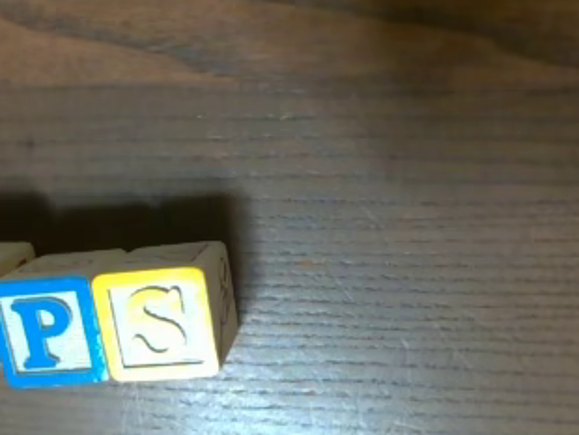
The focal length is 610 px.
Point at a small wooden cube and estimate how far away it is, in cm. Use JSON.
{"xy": [165, 297], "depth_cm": 15.2}
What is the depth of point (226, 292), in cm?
17.3
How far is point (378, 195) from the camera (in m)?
0.171
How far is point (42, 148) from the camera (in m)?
0.176
